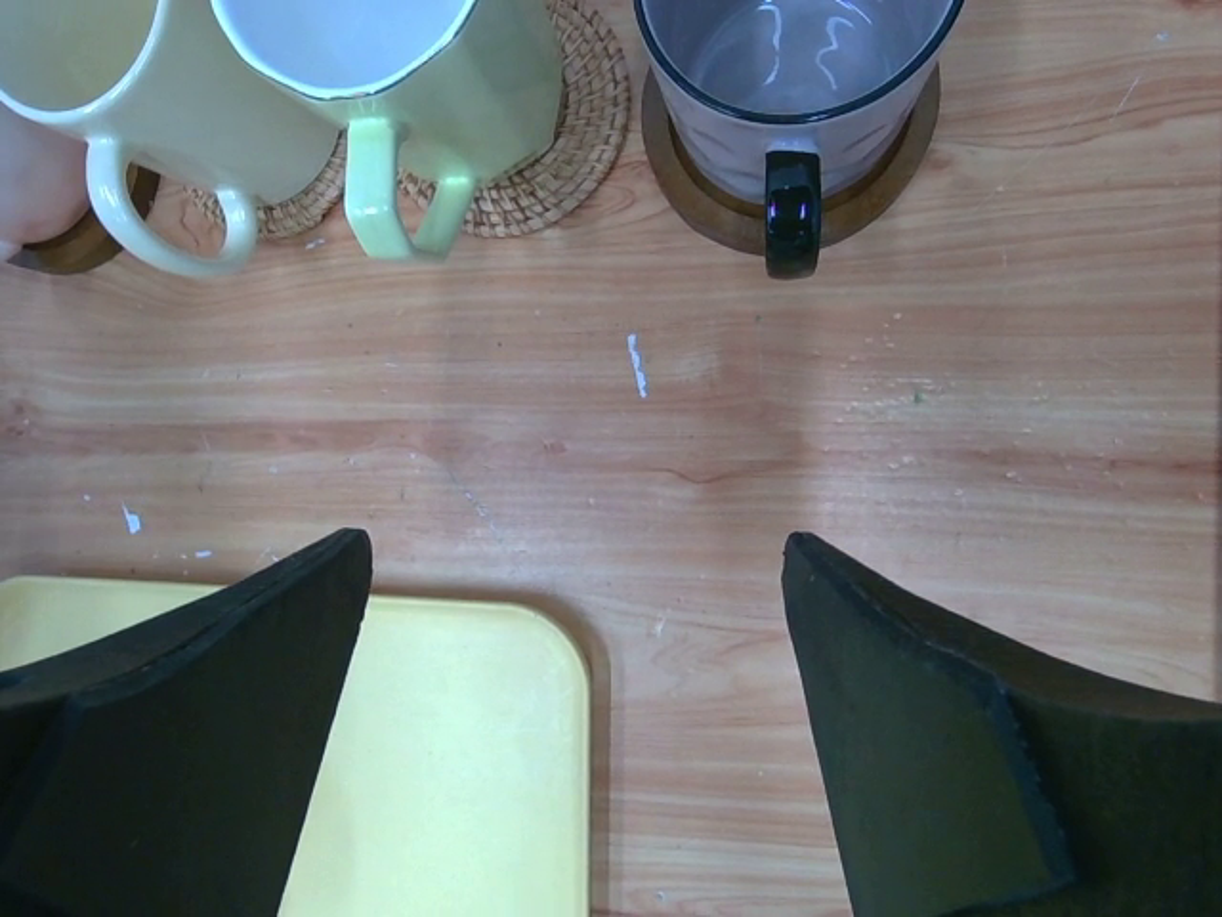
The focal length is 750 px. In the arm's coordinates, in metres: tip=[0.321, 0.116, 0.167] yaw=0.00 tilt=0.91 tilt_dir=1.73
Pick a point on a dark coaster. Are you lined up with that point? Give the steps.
Dark coaster: pixel (869, 191)
Going straight down, the gripper lands at: (666, 512)
Gap right in the image ≈ 0.077 m
Gap up in the image ≈ 0.119 m
Image right, in the arm's axes = (cos(yaw), sin(yaw)) = (cos(0.00), sin(0.00)) = (1.000, 0.000)
Image up, in the arm's axes = (-sin(yaw), cos(yaw)) = (0.000, 1.000)
Move = gap right * image right + gap up * image up = 0.077 * (1.000, 0.000) + 0.119 * (0.000, 1.000) = (0.077, 0.119) m
New position = tip + move = (0.321, 0.116) + (0.077, 0.119) = (0.398, 0.235) m
Length of the move = sqrt(0.077^2 + 0.119^2) = 0.142 m
Lined up (within 0.02 m)? 0.142 >= 0.02, so no
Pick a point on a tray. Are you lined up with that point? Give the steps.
Tray: pixel (430, 767)
Going straight down, the gripper lands at: (666, 512)
Gap right in the image ≈ -0.101 m
Gap up in the image ≈ -0.110 m
Image right, in the arm's axes = (cos(yaw), sin(yaw)) = (cos(0.00), sin(0.00)) = (1.000, 0.000)
Image up, in the arm's axes = (-sin(yaw), cos(yaw)) = (0.000, 1.000)
Move = gap right * image right + gap up * image up = -0.101 * (1.000, 0.000) + (-0.110) * (0.000, 1.000) = (-0.101, -0.110) m
New position = tip + move = (0.321, 0.116) + (-0.101, -0.110) = (0.220, 0.006) m
Length of the move = sqrt((-0.101)^2 + (-0.110)^2) = 0.149 m
Lined up (within 0.02 m)? 0.149 >= 0.02, so no
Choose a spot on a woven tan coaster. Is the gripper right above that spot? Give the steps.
Woven tan coaster: pixel (583, 125)
Going straight down, the gripper lands at: (666, 512)
Gap right in the image ≈ -0.032 m
Gap up in the image ≈ 0.156 m
Image right, in the arm's axes = (cos(yaw), sin(yaw)) = (cos(0.00), sin(0.00)) = (1.000, 0.000)
Image up, in the arm's axes = (-sin(yaw), cos(yaw)) = (0.000, 1.000)
Move = gap right * image right + gap up * image up = -0.032 * (1.000, 0.000) + 0.156 * (0.000, 1.000) = (-0.032, 0.156) m
New position = tip + move = (0.321, 0.116) + (-0.032, 0.156) = (0.289, 0.272) m
Length of the move = sqrt((-0.032)^2 + 0.156^2) = 0.159 m
Lined up (within 0.02 m)? 0.159 >= 0.02, so no
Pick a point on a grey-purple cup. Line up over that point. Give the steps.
Grey-purple cup: pixel (793, 65)
Going straight down, the gripper lands at: (666, 512)
Gap right in the image ≈ 0.051 m
Gap up in the image ≈ 0.168 m
Image right, in the arm's axes = (cos(yaw), sin(yaw)) = (cos(0.00), sin(0.00)) = (1.000, 0.000)
Image up, in the arm's axes = (-sin(yaw), cos(yaw)) = (0.000, 1.000)
Move = gap right * image right + gap up * image up = 0.051 * (1.000, 0.000) + 0.168 * (0.000, 1.000) = (0.051, 0.168) m
New position = tip + move = (0.321, 0.116) + (0.051, 0.168) = (0.372, 0.284) m
Length of the move = sqrt(0.051^2 + 0.168^2) = 0.176 m
Lined up before the move (within 0.02 m)? 0.176 >= 0.02, so no
